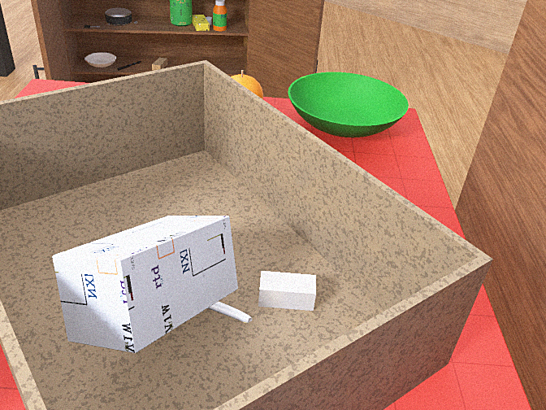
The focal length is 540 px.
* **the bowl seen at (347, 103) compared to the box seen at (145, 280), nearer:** The box
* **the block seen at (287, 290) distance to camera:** 47.2cm
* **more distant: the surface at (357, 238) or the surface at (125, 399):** The surface at (357, 238)
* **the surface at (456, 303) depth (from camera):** 38.3cm
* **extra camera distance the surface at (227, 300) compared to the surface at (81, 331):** 10.6cm
